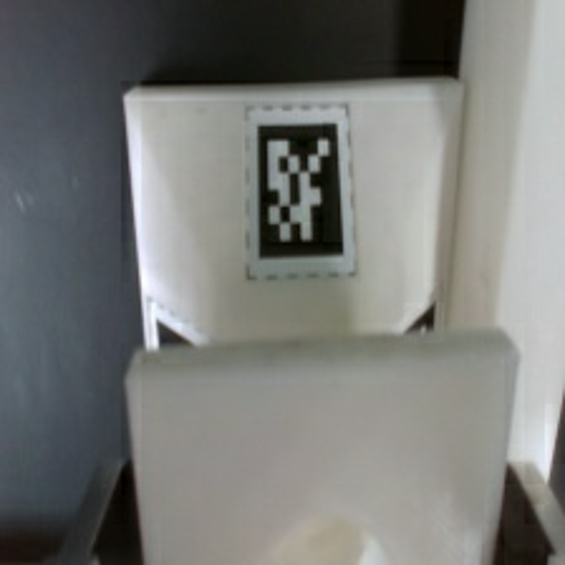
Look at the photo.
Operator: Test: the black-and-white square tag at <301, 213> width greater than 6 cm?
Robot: No.
